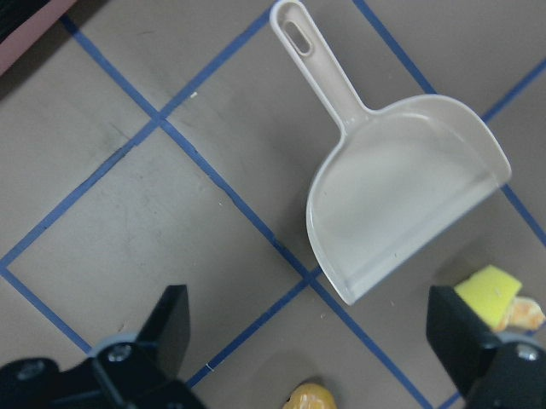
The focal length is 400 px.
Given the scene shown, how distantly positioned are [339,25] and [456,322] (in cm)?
38.4

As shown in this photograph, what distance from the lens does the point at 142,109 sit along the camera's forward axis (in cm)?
42.2

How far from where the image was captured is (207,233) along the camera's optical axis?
1.469 feet

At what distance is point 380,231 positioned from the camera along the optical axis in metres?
0.46

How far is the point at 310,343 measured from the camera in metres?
0.48

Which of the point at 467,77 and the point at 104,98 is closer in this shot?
the point at 104,98

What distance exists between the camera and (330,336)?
48.1 cm

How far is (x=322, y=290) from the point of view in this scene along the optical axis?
1.546ft

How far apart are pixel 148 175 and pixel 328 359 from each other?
302 millimetres

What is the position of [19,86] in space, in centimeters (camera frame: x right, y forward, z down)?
(-26.7, 40.7, -11.9)

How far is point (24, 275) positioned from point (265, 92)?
33.1 centimetres

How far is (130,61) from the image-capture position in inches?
16.31

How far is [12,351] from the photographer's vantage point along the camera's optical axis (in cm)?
44.6

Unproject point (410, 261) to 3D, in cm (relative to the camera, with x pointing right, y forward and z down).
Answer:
(15.6, 47.7, 7.0)

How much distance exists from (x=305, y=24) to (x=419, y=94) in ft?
0.49

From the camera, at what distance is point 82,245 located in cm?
43.6

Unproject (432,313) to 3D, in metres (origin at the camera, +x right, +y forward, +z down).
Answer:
(0.054, 0.140, 0.039)

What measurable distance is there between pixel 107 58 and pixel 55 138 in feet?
0.33

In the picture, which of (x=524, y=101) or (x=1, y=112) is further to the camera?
(x=524, y=101)

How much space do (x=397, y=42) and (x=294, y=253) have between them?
0.26m

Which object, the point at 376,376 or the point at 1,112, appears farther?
the point at 376,376
